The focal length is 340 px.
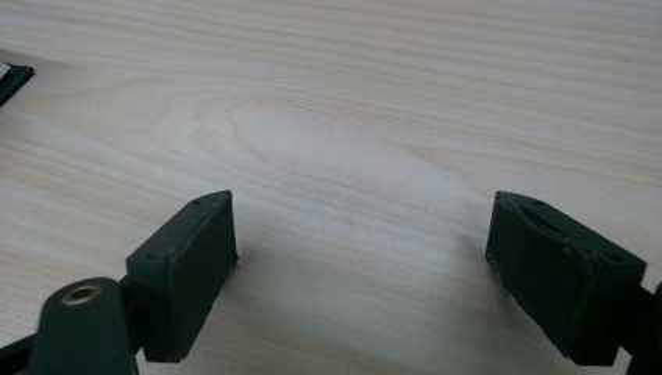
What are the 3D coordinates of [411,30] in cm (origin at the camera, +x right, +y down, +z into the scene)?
(3.7, -7.2, 15.6)

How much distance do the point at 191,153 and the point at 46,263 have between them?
2.15 inches

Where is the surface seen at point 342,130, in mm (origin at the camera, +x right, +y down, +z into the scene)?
(5, -21, 128)

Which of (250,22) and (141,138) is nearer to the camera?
(141,138)

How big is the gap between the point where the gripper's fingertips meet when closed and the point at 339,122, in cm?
3.6

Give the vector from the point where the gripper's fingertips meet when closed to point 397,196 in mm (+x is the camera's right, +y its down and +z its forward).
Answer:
(14, -4, 2)

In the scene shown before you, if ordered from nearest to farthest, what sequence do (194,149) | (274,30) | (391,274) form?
(391,274), (194,149), (274,30)

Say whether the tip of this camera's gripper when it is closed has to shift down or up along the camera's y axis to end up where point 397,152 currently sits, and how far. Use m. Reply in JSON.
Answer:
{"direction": "up", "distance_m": 0.019}

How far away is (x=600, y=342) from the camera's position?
61 millimetres

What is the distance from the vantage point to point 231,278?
101mm

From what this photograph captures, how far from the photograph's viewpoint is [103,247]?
4.16 inches

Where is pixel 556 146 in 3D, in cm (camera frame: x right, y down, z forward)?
(8.3, -1.5, 12.3)

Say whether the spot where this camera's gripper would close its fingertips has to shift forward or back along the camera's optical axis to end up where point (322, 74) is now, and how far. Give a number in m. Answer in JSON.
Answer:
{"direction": "forward", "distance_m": 0.030}

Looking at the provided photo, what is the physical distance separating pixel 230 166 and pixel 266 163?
1.3 cm

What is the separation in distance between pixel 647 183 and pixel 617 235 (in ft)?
0.084

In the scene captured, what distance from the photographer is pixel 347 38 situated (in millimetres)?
154

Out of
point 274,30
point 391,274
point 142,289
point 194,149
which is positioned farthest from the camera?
point 274,30

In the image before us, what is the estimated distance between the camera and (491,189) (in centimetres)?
11.5

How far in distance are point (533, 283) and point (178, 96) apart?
13.6 cm

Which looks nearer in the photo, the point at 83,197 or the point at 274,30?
the point at 83,197

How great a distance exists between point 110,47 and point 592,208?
0.666ft

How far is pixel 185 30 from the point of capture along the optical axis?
157 millimetres

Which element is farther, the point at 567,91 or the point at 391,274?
the point at 567,91

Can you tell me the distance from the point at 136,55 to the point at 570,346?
0.180 meters

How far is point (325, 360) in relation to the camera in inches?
3.54

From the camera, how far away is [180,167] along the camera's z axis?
4.73 inches

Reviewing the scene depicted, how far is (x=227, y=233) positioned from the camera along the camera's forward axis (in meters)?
0.082
